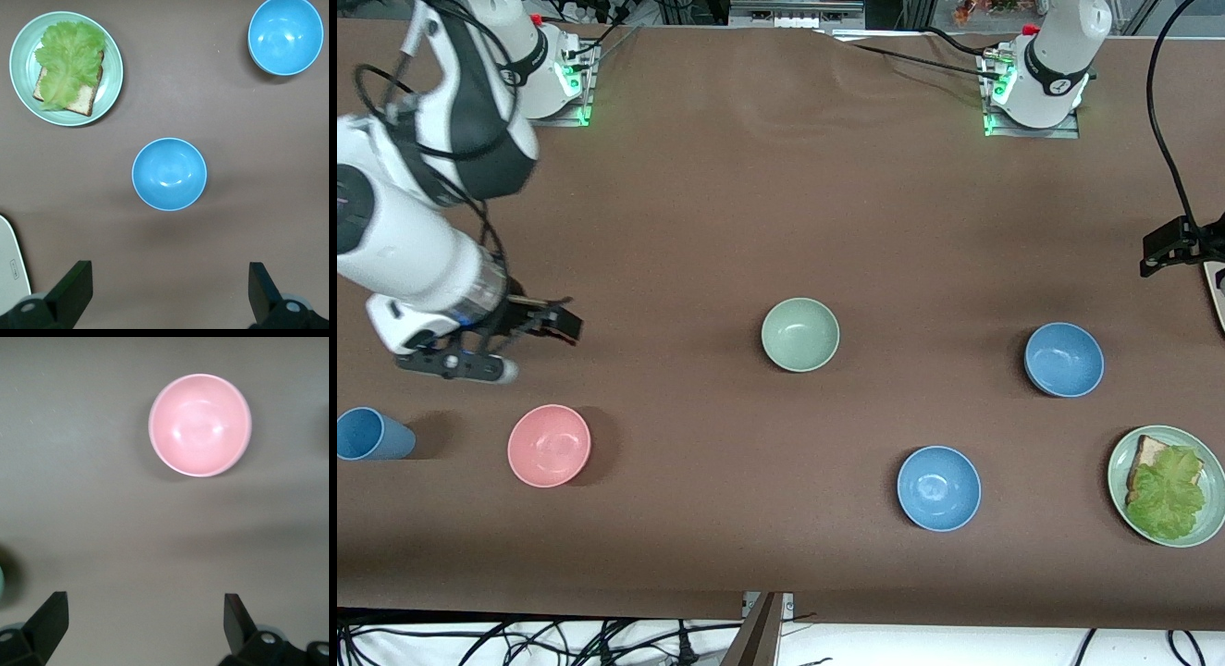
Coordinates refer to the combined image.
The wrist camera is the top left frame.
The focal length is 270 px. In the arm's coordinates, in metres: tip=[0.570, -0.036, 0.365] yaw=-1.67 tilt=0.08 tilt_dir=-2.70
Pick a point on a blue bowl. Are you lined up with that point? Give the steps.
Blue bowl: at (169, 175)
Going straight down, the gripper lands at: (175, 171)
Error right in the image ≈ -0.012 m
Error up in the image ≈ -0.006 m
Image right, in the arm's axes = (cos(yaw), sin(yaw)) = (cos(-1.67), sin(-1.67)) = (-0.099, -0.995)
Image up, in the arm's axes = (-sin(yaw), cos(yaw)) = (0.995, -0.099)
Move = error right · image right + error up · image up = -0.012 · (-0.099, -0.995) + (-0.006) · (0.995, -0.099) = (-0.005, 0.013) m
New position = tip + move = (0.570, -0.036) + (-0.005, 0.013) = (0.565, -0.023) m
Distance to move = √((-0.005)² + 0.013²) = 0.014 m
Lined up (within 0.02 m)? 0.014 < 0.02, so yes
